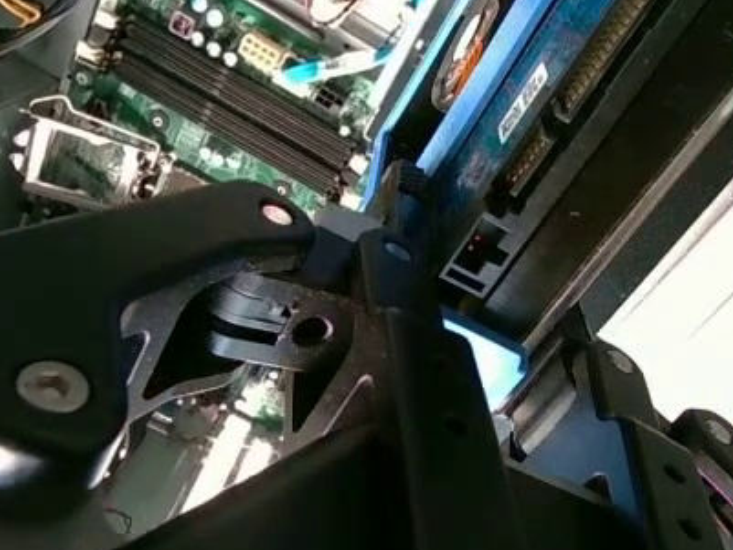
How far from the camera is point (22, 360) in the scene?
2.78 inches

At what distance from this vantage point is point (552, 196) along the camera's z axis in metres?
0.13

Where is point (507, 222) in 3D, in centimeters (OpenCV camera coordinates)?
(2.6, -1.0, 13.2)

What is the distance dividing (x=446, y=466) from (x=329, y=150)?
0.33 metres

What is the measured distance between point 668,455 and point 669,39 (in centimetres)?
6.4

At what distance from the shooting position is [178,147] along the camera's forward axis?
412 millimetres

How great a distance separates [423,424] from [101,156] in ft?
1.25

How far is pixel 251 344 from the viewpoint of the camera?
108 millimetres

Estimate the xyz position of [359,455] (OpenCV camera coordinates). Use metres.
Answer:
(-0.001, 0.020, 0.081)

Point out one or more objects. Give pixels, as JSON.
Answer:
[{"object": "disk", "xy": [543, 64]}]

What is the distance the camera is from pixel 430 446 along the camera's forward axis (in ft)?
0.25

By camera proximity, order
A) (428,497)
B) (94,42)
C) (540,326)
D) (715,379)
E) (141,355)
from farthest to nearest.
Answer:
(715,379), (94,42), (540,326), (141,355), (428,497)

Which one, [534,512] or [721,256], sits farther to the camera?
[721,256]

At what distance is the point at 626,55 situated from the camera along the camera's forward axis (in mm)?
114

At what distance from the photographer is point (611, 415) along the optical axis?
0.346 ft

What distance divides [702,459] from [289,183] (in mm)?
325

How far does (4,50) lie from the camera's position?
39.0 cm

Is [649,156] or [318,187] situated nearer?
[649,156]
